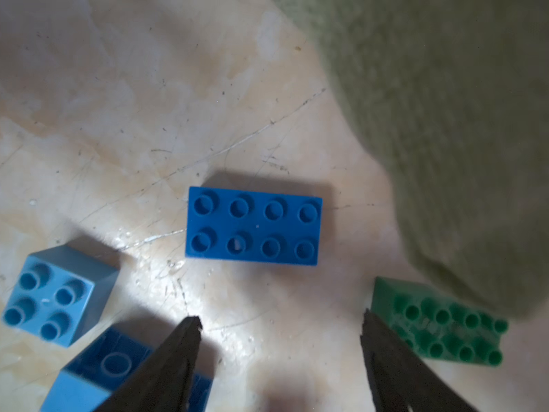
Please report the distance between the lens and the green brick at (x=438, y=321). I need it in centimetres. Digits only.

11.8

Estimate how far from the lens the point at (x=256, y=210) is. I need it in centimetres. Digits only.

11.2

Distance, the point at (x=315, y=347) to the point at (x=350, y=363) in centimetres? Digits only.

2.4

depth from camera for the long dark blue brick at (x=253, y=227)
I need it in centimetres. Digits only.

11.2

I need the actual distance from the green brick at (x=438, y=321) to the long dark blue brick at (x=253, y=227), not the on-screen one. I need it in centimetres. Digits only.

10.6

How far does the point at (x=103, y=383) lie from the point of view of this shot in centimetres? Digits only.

10.3

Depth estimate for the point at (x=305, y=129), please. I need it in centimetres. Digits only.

13.0

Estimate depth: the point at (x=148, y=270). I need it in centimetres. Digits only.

12.8

